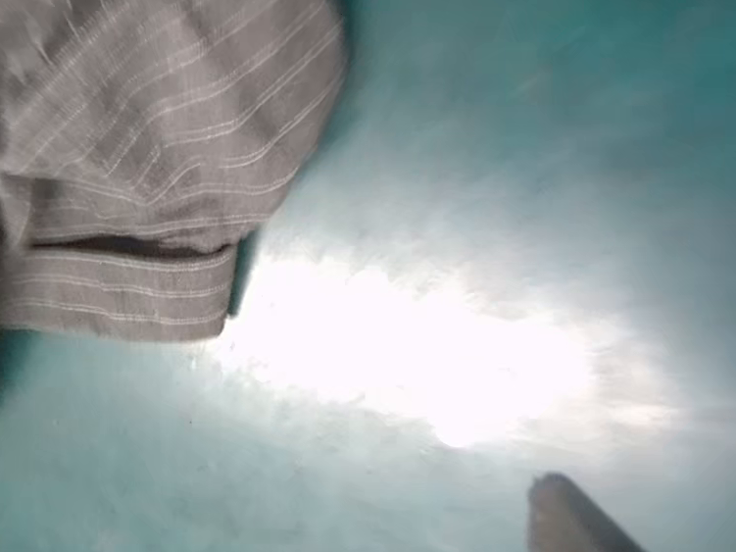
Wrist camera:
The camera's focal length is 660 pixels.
- Is the spot at pixel [134, 179] in excess of 40 centimeters from the lens?
- no
- Depth estimate for the spot at pixel [145, 147], please. Report lengths in cm. No need to be exact. Use a full sentence.
- The distance between the lens and the spot at pixel [145, 147] is 22 centimeters.
- Could you figure out which of the spot at pixel [668, 317] and the spot at pixel [261, 373] is farther away? Use a full sentence.
- When the spot at pixel [668, 317] and the spot at pixel [261, 373] are compared by camera distance, the farther is the spot at pixel [261, 373].
- closer to camera: the spot at pixel [626, 225] or the spot at pixel [0, 340]? Use a full sentence.
- Looking at the spot at pixel [626, 225] and the spot at pixel [0, 340], what sits nearer the lens is the spot at pixel [626, 225].
- distance the spot at pixel [668, 317] and the spot at pixel [501, 200]
Report lengths in cm. No need to be exact. Reply in plain English.
- Straight-line distance, the spot at pixel [668, 317] to the spot at pixel [501, 200]: 5 centimeters.
- Quick one: depth of the spot at pixel [501, 200]? Report lengths in cm. No need to be exact. Use a full sentence.
- From where the picture was taken, the spot at pixel [501, 200] is about 22 centimeters away.
